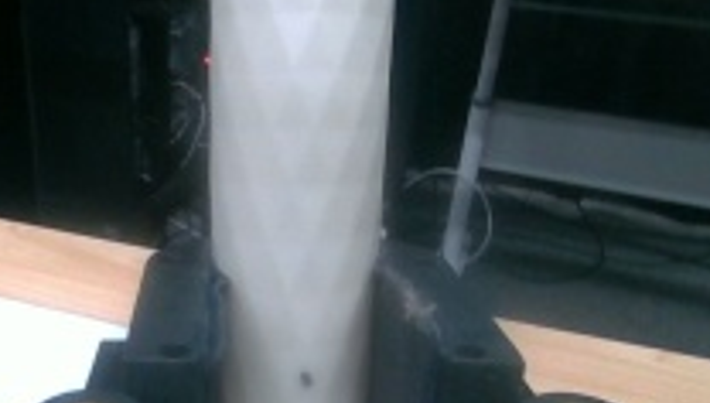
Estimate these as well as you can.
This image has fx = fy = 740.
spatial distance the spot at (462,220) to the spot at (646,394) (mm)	1284
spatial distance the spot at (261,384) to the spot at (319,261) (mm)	18
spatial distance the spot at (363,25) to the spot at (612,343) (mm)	342
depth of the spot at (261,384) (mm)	96
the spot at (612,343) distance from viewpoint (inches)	15.6
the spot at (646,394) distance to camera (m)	0.360
